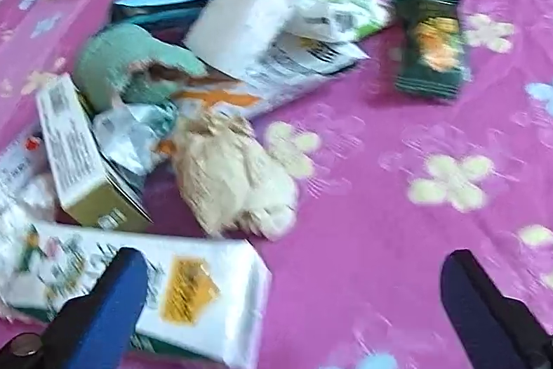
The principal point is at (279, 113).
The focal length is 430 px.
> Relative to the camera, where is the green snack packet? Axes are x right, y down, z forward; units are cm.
8.1, -5.3, 23.0
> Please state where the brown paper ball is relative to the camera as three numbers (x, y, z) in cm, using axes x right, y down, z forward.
-2.0, 1.6, 18.0
